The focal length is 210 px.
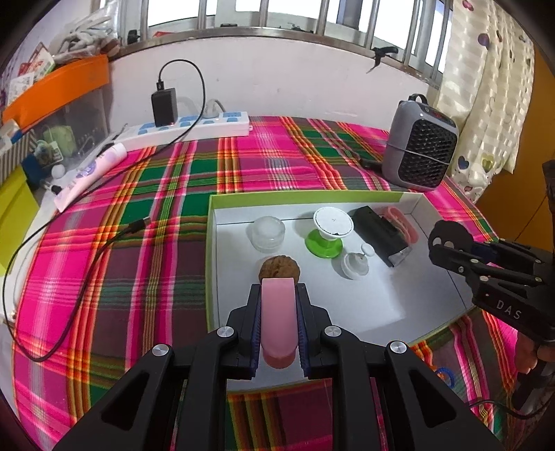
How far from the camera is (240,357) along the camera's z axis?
68 mm

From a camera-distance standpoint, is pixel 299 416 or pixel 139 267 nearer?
pixel 299 416

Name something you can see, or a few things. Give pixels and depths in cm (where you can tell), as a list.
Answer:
- small white cap (353, 263): 15.8 cm
- power strip (199, 131): 30.9 cm
- green-and-white stand (329, 231): 15.7 cm
- pink oblong block (277, 322): 9.6 cm
- clear jar (267, 231)
- blue ring (445, 376)

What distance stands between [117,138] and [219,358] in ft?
1.34

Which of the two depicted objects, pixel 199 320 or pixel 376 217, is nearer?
pixel 199 320

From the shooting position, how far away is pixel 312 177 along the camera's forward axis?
0.26 m

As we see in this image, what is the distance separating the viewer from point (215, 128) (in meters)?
0.31

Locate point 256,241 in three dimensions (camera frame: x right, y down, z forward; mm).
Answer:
(-17, 4, 171)

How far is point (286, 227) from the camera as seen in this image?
19.8 cm

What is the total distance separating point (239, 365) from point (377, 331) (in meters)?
0.12

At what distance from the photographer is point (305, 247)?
0.18 m

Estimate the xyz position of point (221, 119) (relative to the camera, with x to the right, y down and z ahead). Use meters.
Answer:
(-0.097, -0.203, 0.324)

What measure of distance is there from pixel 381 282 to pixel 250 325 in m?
0.13

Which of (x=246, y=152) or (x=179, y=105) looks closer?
(x=246, y=152)

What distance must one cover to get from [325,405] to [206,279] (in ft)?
0.37

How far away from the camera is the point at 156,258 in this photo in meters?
0.16

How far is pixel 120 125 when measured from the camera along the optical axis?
381 millimetres

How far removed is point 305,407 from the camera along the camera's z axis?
0.333 feet
